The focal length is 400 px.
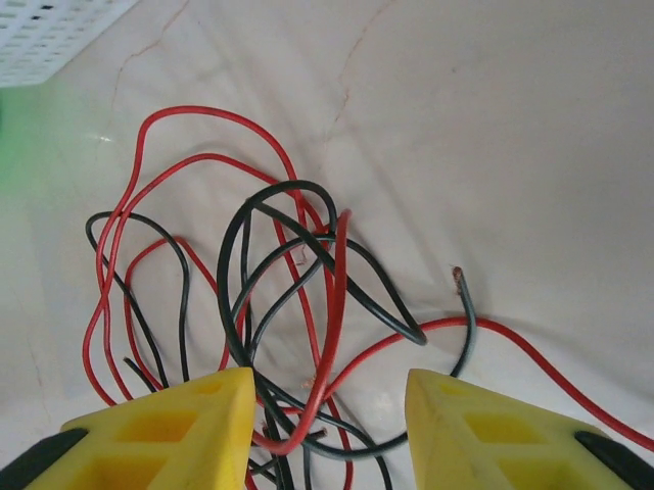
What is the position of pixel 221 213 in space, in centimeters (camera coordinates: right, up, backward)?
(-5.4, 1.6, -21.1)

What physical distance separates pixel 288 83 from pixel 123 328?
0.205 metres

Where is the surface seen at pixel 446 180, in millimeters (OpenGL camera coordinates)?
(44, 24, -147)

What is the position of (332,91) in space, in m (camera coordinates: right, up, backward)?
(0.003, 0.064, -0.167)

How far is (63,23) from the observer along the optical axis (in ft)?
0.663

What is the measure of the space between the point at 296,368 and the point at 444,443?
0.139 m

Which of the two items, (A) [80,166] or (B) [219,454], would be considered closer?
(B) [219,454]

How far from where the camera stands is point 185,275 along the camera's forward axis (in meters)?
0.228

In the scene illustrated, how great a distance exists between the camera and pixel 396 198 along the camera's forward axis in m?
0.158

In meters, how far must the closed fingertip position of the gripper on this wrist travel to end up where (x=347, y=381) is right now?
0.094

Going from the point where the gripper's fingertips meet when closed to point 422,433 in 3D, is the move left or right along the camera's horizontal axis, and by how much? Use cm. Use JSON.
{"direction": "right", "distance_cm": 1.8}

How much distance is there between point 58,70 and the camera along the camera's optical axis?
272mm

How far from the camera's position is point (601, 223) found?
0.124 meters

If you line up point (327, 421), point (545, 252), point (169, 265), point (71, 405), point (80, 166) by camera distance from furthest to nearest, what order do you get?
point (71, 405), point (80, 166), point (169, 265), point (327, 421), point (545, 252)

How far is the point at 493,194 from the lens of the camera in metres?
0.140

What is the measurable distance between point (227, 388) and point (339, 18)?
147 mm

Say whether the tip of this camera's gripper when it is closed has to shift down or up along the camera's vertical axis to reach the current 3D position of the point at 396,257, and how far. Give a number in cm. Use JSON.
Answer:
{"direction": "up", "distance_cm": 2.8}

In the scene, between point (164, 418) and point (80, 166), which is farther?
point (80, 166)

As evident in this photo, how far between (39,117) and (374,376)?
306 millimetres

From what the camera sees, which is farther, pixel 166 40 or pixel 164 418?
pixel 166 40

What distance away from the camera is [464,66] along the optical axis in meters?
0.139

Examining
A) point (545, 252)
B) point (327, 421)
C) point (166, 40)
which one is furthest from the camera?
point (166, 40)

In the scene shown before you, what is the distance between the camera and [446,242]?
0.151 meters

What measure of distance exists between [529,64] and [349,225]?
0.086m

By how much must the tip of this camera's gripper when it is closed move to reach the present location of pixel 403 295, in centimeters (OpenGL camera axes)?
(3.0, 1.3, -6.9)

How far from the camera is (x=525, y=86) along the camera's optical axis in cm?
13.0

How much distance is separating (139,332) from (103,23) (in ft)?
0.616
